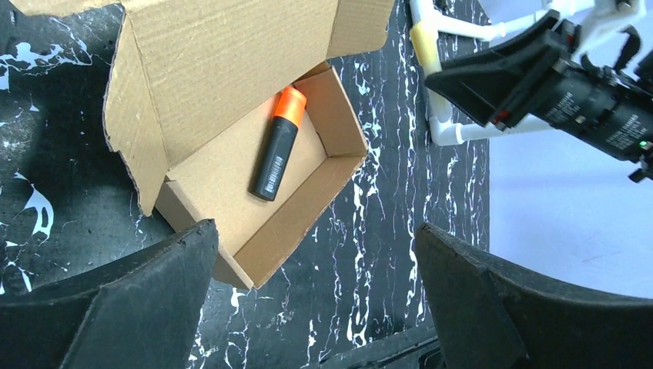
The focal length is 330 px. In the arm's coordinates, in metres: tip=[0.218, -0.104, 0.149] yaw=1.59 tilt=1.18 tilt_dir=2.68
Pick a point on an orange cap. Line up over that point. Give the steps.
Orange cap: pixel (291, 107)
Where the gripper would land: (175, 221)
Gap right in the picture ≈ 0.092 m
Gap up in the picture ≈ 0.102 m
Picture right, in the arm's axes = (cos(yaw), sin(yaw)) = (cos(1.59), sin(1.59)) = (-0.019, 1.000)
Picture up, in the arm's axes = (-sin(yaw), cos(yaw)) = (-1.000, -0.019)
Move = gap right · picture right + gap up · picture up = 0.092 · (-0.019, 1.000) + 0.102 · (-1.000, -0.019) = (-0.104, 0.090) m
Target = tip + move = (0.218, -0.104) + (-0.104, 0.090) = (0.114, -0.014) m
Length of the move = √((-0.104)² + 0.090²) = 0.138 m
Lined up before moving (within 0.02 m)? 0.138 ≥ 0.02, so no
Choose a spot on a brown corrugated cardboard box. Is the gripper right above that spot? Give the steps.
Brown corrugated cardboard box: pixel (212, 54)
Where the gripper would land: (175, 221)
Gap right in the picture ≈ -0.025 m, after correcting for the viewing angle (in raw pixels, the point is right of the landing spot)
Gap up in the picture ≈ 0.088 m
Picture right, in the arm's axes = (cos(yaw), sin(yaw)) = (cos(1.59), sin(1.59)) = (-0.019, 1.000)
Picture up, in the arm's axes = (-sin(yaw), cos(yaw)) = (-1.000, -0.019)
Move = gap right · picture right + gap up · picture up = -0.025 · (-0.019, 1.000) + 0.088 · (-1.000, -0.019) = (-0.088, -0.027) m
Target = tip + move = (0.218, -0.104) + (-0.088, -0.027) = (0.130, -0.131) m
Length of the move = √((-0.088)² + (-0.027)²) = 0.092 m
Lined up (within 0.02 m)? 0.092 ≥ 0.02, so no
